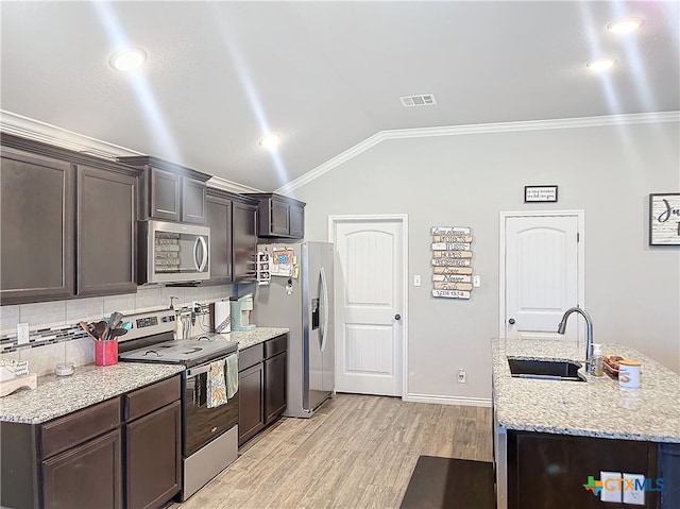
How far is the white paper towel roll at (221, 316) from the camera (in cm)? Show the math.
Endpoints: (222, 300), (222, 333)
Actual span ≈ 29.4 cm
Apparent span = 333 − 300 = 33 px
Focal length ≈ 520 px
Distance from the camera = focal length × actual span ÷ apparent span = 520 × 29.4 ÷ 33 = 463.3 cm
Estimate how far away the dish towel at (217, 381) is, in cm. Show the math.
Endpoints: (215, 361), (217, 407)
Actual span ≈ 30.9 cm
Apparent span = √((217 − 215)² + (407 − 361)²) = 46 px
Distance from the camera = focal length × actual span ÷ apparent span = 520 × 30.9 ÷ 46 = 349.3 cm
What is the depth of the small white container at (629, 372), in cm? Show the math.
Endpoints: (629, 359), (629, 389)
Actual span ≈ 14.1 cm
Apparent span = 389 − 359 = 30 px
Distance from the camera = focal length × actual span ÷ apparent span = 520 × 14.1 ÷ 30 = 244.4 cm
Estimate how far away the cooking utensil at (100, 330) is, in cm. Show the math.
Endpoints: (101, 320), (101, 340)
Actual span ≈ 12.2 cm
Apparent span = 340 − 320 = 20 px
Distance from the camera = focal length × actual span ÷ apparent span = 520 × 12.2 ÷ 20 = 317.2 cm
